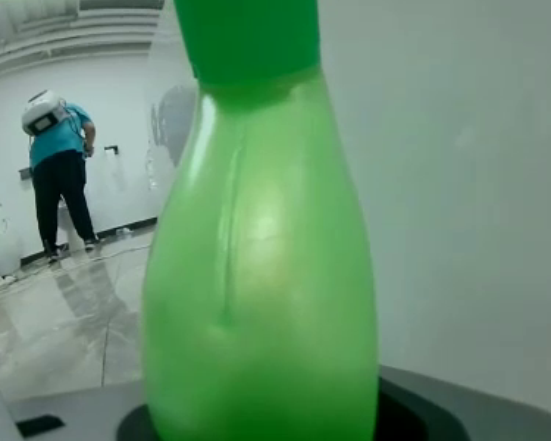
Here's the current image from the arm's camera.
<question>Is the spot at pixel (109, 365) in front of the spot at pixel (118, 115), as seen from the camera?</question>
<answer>yes</answer>
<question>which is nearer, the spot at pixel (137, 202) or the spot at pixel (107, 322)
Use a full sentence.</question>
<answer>Looking at the spot at pixel (137, 202) and the spot at pixel (107, 322), the camera sits closer to the spot at pixel (107, 322).</answer>
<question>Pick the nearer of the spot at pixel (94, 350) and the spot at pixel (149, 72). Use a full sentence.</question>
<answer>Between the spot at pixel (94, 350) and the spot at pixel (149, 72), the one more in the foreground is the spot at pixel (94, 350).</answer>
